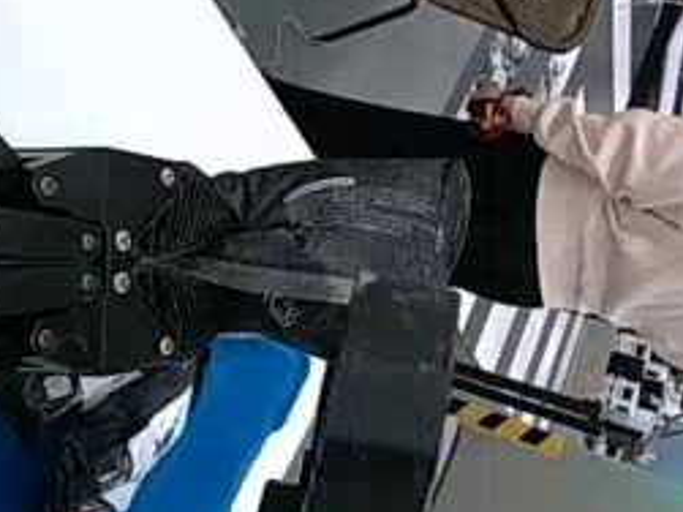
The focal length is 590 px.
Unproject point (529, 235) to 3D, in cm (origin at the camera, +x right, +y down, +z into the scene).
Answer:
(34.4, -3.8, 104.2)

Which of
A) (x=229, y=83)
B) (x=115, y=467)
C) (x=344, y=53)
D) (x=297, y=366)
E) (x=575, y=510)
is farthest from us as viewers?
(x=575, y=510)

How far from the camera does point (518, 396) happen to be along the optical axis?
2629mm

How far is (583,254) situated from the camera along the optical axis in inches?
39.49

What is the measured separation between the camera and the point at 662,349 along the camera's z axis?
102.1 centimetres

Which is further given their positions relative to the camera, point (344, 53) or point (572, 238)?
point (344, 53)

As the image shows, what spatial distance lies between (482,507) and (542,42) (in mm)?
1767

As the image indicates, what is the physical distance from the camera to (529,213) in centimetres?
103.1

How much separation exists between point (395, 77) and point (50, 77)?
1.886 metres

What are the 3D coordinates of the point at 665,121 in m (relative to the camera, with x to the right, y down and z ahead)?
(0.527, -0.221, 0.895)

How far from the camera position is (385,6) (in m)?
2.002

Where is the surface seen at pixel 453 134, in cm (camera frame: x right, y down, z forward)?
(21.7, -23.3, 111.8)

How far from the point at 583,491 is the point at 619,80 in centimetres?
436.5

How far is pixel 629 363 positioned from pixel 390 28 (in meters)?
7.736

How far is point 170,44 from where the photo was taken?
18.24 inches

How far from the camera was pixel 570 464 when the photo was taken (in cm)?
219.8

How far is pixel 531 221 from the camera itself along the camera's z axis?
1030 millimetres

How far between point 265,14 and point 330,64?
0.309 metres

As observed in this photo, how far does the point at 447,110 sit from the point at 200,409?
2.213 m

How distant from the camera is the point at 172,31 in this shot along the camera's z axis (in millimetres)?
462

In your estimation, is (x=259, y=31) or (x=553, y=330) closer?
(x=259, y=31)

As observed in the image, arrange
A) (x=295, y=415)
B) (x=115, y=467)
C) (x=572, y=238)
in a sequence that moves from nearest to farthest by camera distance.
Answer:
(x=115, y=467) → (x=295, y=415) → (x=572, y=238)
